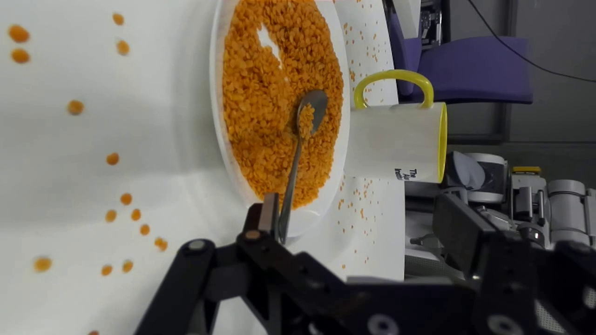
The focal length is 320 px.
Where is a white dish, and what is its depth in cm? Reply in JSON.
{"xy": [307, 215], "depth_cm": 23.6}
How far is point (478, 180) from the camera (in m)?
1.558
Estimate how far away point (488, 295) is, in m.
0.080
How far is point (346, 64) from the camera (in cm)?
28.7
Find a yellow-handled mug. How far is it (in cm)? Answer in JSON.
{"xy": [398, 133], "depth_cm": 30.2}
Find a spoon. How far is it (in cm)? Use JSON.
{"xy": [315, 97], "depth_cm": 23.6}
